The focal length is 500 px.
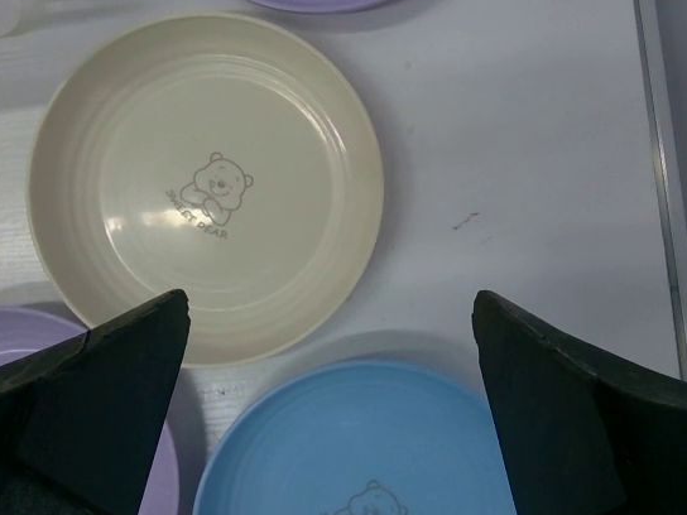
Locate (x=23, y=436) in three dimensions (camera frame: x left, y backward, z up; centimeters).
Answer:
(4.9, -7.6, -2.7)

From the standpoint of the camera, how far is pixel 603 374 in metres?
0.083

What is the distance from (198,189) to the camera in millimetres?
293

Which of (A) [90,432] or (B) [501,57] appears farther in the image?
(B) [501,57]

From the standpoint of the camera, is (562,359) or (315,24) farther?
(315,24)

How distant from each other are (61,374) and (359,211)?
0.214 metres

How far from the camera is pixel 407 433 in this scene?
29.9cm

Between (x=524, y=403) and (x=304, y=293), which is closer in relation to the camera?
(x=524, y=403)

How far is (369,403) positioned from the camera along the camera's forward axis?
0.976ft

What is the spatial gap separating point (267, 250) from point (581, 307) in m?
0.194

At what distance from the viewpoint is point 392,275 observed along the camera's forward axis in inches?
11.81

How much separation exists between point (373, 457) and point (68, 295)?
0.650ft

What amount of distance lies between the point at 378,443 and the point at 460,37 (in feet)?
0.822

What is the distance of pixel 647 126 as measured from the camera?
300 millimetres

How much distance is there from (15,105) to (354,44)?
0.207 metres

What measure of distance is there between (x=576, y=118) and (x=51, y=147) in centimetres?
30.9

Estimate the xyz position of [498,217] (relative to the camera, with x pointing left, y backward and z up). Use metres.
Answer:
(-0.094, -0.300, 0.024)

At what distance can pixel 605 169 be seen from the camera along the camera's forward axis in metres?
0.300

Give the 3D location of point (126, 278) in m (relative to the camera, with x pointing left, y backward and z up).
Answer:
(0.129, -0.296, -0.012)

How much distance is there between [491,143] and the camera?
298 millimetres

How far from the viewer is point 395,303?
30.1cm
